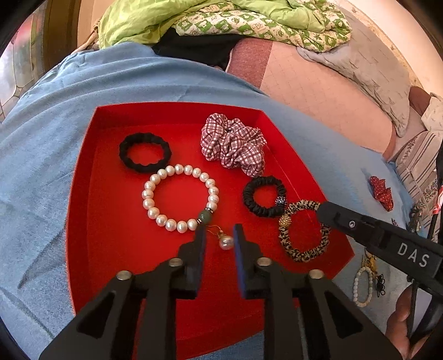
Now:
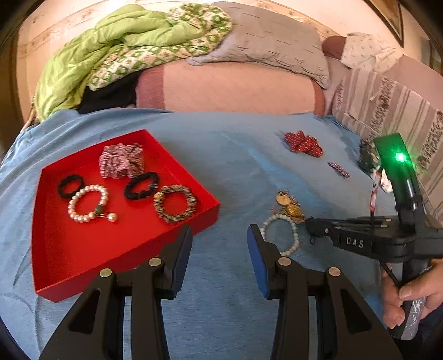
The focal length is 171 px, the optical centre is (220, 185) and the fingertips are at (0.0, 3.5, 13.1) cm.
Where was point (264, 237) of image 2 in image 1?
[356, 287]
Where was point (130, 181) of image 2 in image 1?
[249, 182]
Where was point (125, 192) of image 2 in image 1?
[249, 201]
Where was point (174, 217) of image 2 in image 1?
[302, 255]
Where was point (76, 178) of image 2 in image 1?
[154, 142]
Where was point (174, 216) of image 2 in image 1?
[301, 253]
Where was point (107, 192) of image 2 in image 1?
[217, 189]
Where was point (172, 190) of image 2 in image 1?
[297, 212]
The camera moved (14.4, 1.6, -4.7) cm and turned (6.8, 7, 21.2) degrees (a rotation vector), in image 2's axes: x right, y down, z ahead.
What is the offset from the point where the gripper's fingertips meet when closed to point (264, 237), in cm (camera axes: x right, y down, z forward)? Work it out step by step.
In image 1: (356, 287)
Lens distortion: too large to triangulate
Depth ≈ 19.5 cm
Right of the camera ≈ 5.3 cm
Down from the camera ≈ 6.3 cm
From the fingertips = (right, down, depth) - fingertips = (5.3, 6.3, 19.5) - (0.0, 3.5, 13.1) = (5.3, 2.8, 6.4) cm
If I closed now, would that point be between the fingertips? no
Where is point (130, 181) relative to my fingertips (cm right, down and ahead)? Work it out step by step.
In image 1: (249, 182)
Lens distortion: too large to triangulate
Depth ≈ 22.9 cm
Right of the camera ≈ -13.4 cm
Down from the camera ≈ -0.6 cm
From the fingertips = (right, down, depth) - fingertips = (-13.4, -0.6, 22.9) - (0.0, 3.5, 13.1) = (-13.4, -4.1, 9.8) cm
If I closed now, would that point be between the fingertips? no
